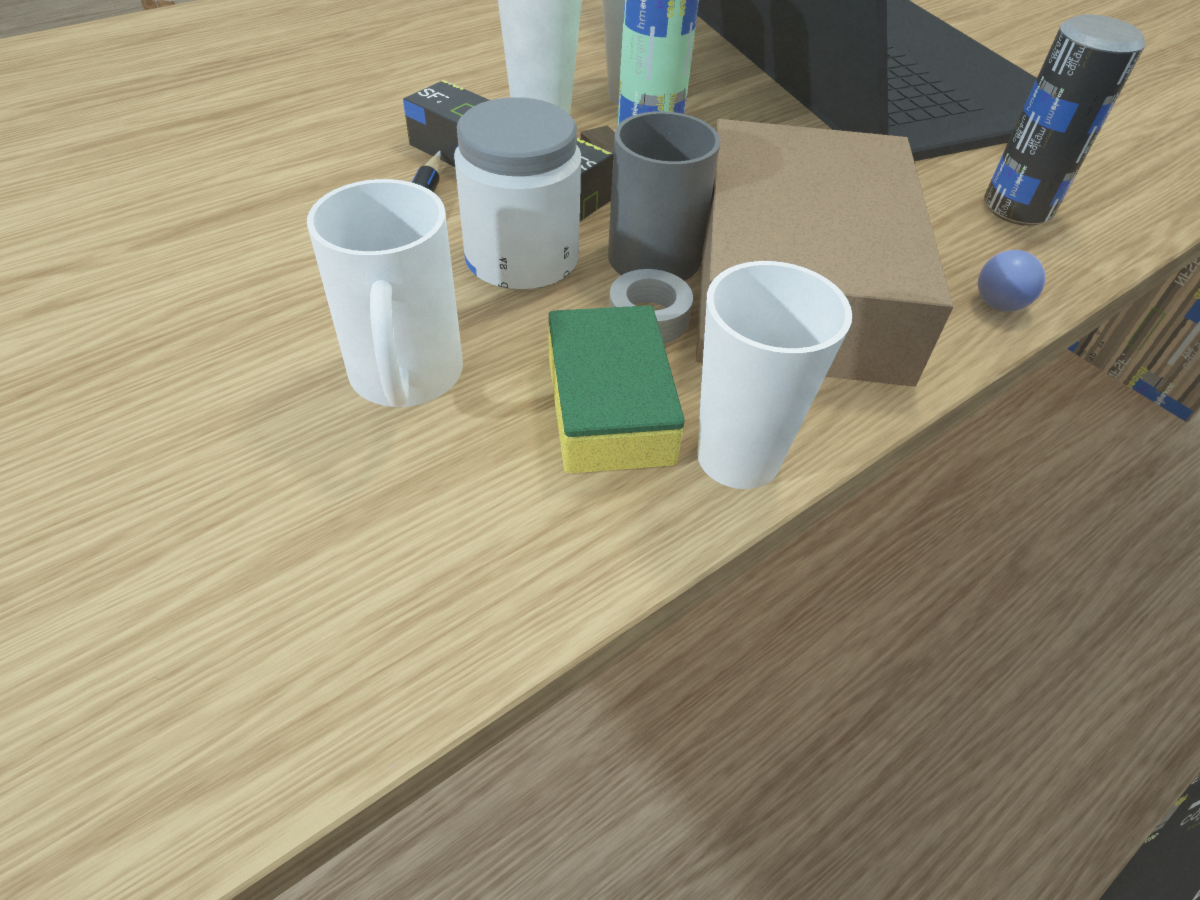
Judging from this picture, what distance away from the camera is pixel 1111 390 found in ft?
4.881

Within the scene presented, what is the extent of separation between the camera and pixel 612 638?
36.9 cm

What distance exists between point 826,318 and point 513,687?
223 mm

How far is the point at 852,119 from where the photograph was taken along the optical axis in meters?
0.655

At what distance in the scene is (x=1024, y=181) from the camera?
1.915ft

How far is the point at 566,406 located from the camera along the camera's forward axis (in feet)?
1.357

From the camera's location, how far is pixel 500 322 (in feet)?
1.674

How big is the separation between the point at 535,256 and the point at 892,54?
494mm

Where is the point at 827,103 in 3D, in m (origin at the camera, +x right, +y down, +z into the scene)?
(0.194, -0.295, 0.681)

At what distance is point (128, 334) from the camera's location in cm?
48.8

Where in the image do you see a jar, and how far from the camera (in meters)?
[519,192], 0.471 meters

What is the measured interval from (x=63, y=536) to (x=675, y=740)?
796mm

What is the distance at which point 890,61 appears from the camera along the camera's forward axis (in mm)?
764

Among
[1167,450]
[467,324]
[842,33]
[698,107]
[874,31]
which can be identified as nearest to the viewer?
[467,324]

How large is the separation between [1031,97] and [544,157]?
0.357m

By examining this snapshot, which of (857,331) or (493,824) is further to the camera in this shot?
(493,824)

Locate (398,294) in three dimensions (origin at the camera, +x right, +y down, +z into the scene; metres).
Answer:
(-0.101, -0.078, 0.401)
